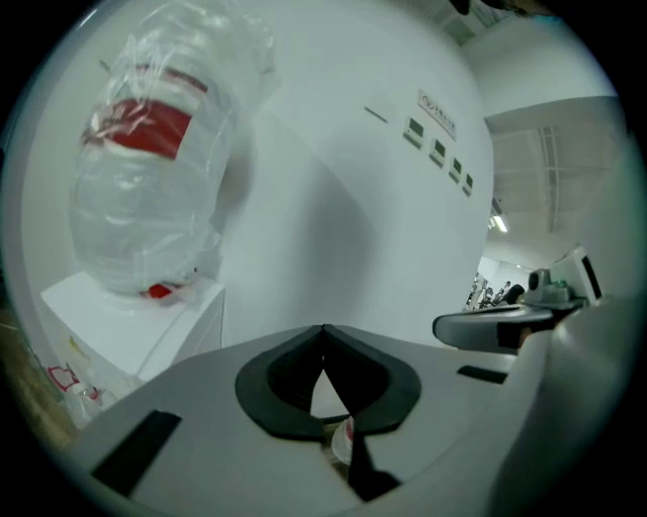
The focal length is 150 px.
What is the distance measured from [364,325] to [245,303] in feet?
1.186

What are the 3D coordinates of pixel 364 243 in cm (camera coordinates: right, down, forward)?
(11.1, -3.3, 39.4)

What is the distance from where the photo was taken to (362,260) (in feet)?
1.321

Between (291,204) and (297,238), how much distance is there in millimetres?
78

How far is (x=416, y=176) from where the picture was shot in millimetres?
397

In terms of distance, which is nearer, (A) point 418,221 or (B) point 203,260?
(B) point 203,260

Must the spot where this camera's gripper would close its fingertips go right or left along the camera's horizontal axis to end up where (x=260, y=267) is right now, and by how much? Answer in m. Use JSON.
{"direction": "left", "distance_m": 0.150}

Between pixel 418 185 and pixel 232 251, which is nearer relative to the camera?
pixel 232 251

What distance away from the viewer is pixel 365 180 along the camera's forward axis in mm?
357

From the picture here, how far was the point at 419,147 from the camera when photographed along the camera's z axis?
1.243 feet

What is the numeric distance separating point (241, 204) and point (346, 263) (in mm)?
285

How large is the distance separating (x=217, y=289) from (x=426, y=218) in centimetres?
62.7

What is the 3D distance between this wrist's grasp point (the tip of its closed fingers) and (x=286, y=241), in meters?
0.259

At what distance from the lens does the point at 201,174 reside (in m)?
0.148

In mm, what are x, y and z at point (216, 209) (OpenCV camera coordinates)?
(-224, -100, 279)

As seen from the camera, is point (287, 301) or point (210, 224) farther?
point (287, 301)

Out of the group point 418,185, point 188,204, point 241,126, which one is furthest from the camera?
point 418,185

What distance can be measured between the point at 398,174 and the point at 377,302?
391 millimetres

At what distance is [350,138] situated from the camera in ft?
1.052

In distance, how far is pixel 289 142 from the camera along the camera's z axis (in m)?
0.288

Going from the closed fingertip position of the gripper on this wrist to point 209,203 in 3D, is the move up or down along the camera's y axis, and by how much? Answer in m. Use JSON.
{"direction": "up", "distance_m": 0.135}

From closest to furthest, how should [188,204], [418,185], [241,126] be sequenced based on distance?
[188,204], [241,126], [418,185]

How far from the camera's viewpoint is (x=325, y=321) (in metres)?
0.413

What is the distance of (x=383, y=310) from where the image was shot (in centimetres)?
46.9

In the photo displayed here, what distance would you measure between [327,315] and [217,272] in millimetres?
301

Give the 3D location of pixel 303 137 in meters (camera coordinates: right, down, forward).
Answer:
(-0.042, -0.270, 0.293)

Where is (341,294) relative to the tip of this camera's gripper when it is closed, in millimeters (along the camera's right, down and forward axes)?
(43, 51, 298)
